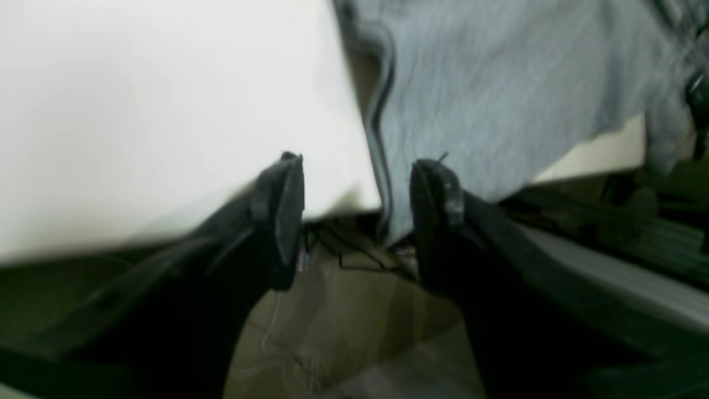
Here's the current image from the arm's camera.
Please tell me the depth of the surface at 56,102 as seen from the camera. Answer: 0.089 metres.
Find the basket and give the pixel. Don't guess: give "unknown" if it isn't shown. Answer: unknown
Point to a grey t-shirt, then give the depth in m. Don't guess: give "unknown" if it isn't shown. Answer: 498,100, 0.195 metres
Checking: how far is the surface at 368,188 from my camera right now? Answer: 0.161 metres.
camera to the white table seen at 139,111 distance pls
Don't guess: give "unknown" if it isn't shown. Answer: 0.100 metres.
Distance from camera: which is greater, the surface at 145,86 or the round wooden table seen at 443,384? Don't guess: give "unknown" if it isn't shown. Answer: unknown
